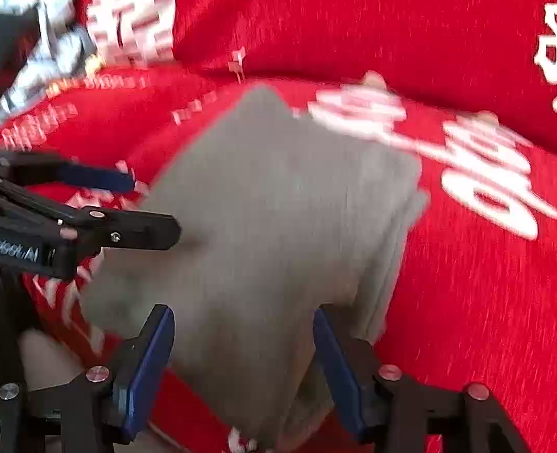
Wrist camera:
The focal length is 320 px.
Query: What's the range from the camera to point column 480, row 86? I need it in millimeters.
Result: 362 millimeters.
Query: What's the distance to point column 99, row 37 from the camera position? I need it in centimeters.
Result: About 62.5 centimeters.
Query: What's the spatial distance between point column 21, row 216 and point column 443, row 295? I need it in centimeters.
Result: About 27.0 centimeters, straight-line.
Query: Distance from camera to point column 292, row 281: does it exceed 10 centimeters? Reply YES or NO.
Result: YES
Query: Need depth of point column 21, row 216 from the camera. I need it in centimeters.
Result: That's 10.4 centimeters.
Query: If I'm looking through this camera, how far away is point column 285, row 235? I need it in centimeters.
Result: Estimated at 20.8 centimeters.
